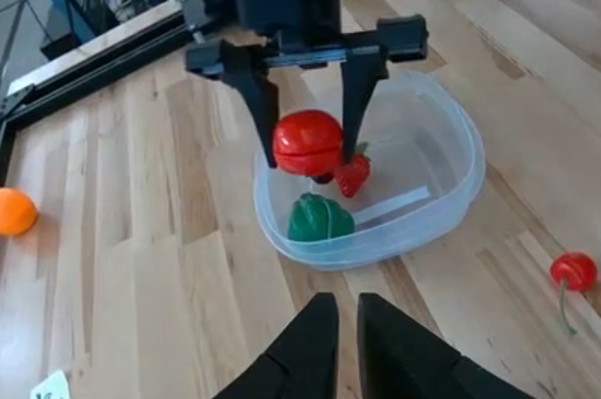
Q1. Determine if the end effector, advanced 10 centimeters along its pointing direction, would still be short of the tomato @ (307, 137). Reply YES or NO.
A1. YES

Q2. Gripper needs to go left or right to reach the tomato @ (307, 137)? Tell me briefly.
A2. Measured against the claw, the tomato @ (307, 137) lies left.

